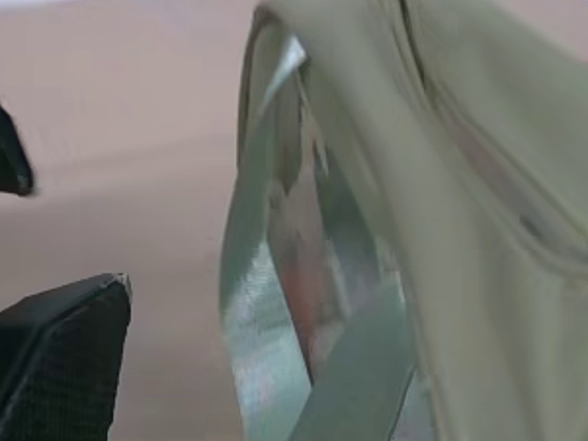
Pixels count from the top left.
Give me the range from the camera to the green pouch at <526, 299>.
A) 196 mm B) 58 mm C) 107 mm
C
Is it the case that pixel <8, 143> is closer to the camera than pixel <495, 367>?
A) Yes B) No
B
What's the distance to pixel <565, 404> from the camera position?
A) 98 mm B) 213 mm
A
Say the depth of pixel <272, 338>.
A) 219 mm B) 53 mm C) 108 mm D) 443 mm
A
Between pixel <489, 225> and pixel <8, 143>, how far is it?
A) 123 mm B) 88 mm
A
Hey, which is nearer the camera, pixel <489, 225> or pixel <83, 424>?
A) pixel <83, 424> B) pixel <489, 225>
A
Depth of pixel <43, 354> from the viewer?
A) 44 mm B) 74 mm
B
